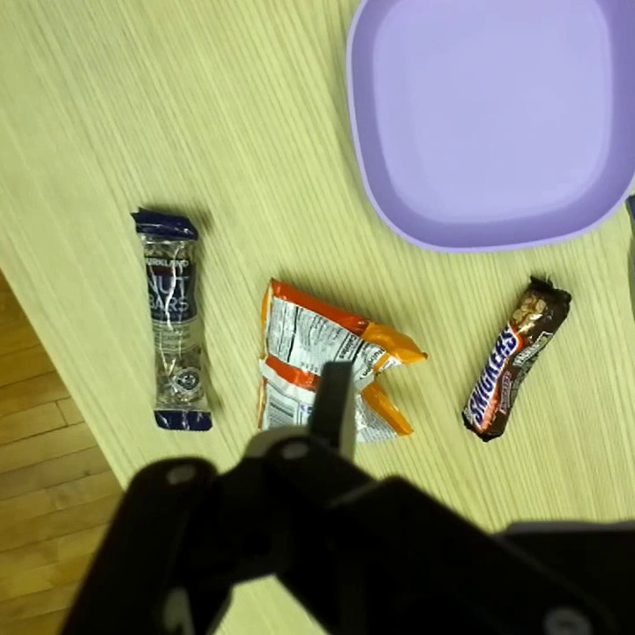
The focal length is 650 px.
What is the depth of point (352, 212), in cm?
45.1
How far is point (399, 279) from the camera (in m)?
0.47
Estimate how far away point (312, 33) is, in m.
0.41
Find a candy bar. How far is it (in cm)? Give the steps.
Pixel: (513, 361)
Opposite edges: (474, 433), (554, 287)
Apparent size = sqrt((554 - 474)^2 + (433 - 287)^2) = 166 px
Actual size: about 12.0 cm
Distance from the camera = focal length * actual size / apparent size = 650 * 12.0 / 166 = 47.0 cm
